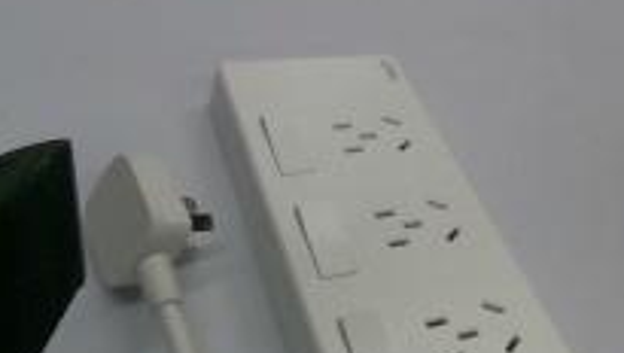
How much more remote from the camera is the spot at (x=351, y=120) than the spot at (x=351, y=339)?
Answer:
around 6.4 centimeters
What's the z-distance of the white power strip at (x=412, y=278) from the camera?
Answer:
around 23.2 centimeters
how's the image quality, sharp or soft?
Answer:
The image is soft and a bit grainy, with dull, muted lighting.
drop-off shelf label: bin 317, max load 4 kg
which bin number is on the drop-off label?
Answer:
The drop-off label says bin 317.
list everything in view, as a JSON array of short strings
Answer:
["power strip", "plug with cable", "dark object at the left edge", "pale flat surface"]
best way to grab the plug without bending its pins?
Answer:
Grip the plug body, not the pins.
Say how far the white power strip at (x=412, y=278) is from the spot at (x=156, y=181).
Answer:
around 9.3 centimeters
